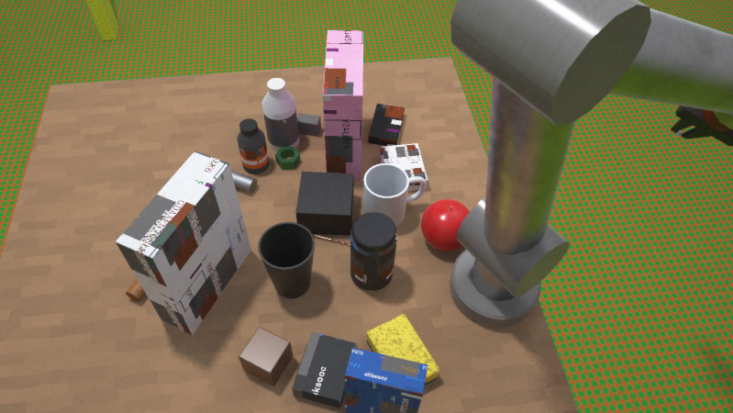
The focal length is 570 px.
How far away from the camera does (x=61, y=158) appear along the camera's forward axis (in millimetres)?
1027

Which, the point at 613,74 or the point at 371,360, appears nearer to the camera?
the point at 613,74

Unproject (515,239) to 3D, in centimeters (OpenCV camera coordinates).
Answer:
(18.0, 3.9, 68.5)

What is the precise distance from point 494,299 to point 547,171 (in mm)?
323

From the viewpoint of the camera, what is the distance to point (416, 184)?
0.99 m

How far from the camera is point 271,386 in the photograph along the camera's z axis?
782 millimetres

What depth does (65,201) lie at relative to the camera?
96.8cm

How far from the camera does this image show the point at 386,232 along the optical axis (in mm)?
795

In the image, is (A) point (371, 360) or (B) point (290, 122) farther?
(B) point (290, 122)

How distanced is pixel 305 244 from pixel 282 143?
263 millimetres

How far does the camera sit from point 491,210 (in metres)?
0.67

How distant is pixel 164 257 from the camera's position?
2.234 ft

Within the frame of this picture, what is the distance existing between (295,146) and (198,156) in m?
0.32

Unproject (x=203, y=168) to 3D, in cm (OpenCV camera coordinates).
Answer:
(-21.5, -5.0, 74.2)

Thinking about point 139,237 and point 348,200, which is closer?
point 139,237

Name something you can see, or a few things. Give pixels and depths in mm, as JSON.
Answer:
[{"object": "mug", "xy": [389, 185], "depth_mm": 964}, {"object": "cube", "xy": [266, 356], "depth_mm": 756}, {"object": "box", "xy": [383, 392], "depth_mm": 630}]

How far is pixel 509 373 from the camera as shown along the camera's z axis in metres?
0.80

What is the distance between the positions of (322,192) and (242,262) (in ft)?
0.56
